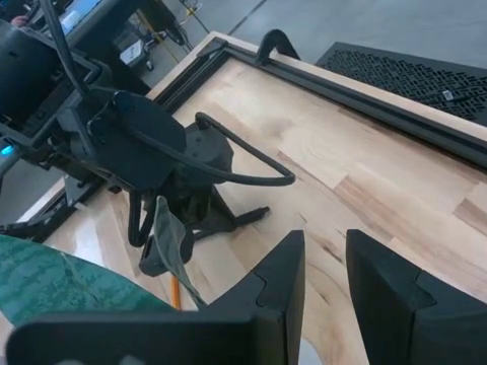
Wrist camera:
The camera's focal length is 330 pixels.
### left/right distance from the fingertips to the leaf seen at (x=43, y=282)
Options: 6 inches left | 6 inches right
6 inches left

### At what distance from the camera does the leaf seen at (x=43, y=282) appear?
Options: 7 inches | 13 inches
7 inches

